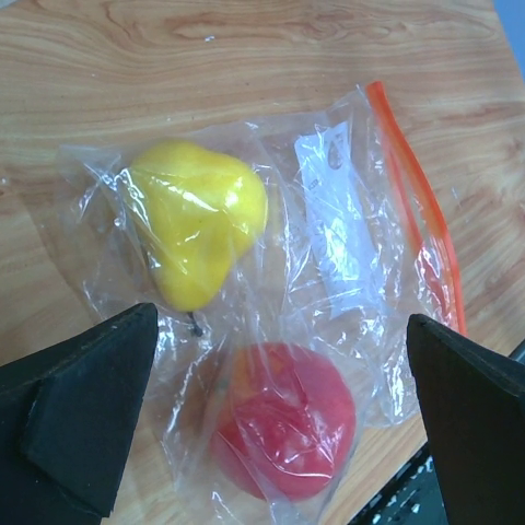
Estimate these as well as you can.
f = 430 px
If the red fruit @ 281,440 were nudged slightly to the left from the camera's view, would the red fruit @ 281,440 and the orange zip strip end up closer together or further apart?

Further apart.

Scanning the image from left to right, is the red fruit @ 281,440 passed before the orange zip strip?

Yes.

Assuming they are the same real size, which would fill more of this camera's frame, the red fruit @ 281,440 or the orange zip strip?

The red fruit.

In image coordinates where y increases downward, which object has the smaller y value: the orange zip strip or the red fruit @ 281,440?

The orange zip strip.

